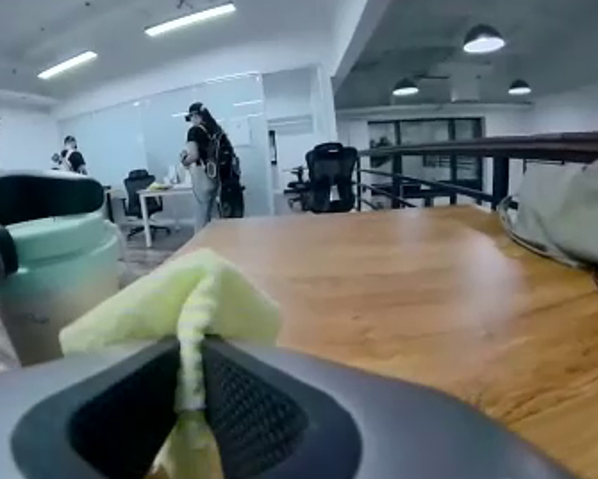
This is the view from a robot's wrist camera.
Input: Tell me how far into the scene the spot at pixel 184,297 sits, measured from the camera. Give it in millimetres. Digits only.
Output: 105
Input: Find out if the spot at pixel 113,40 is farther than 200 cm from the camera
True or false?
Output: true
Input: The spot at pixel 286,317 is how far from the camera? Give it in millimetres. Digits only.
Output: 389
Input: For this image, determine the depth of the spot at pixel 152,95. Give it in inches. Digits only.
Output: 143.4
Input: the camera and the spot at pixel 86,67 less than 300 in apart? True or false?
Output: true
